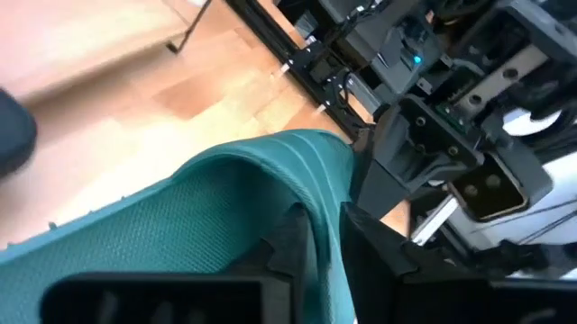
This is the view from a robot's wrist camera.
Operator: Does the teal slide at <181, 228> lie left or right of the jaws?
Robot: It's left for the teal slide at <181, 228>.
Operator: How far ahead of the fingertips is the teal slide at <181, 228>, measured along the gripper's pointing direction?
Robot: Still 24 millimeters.
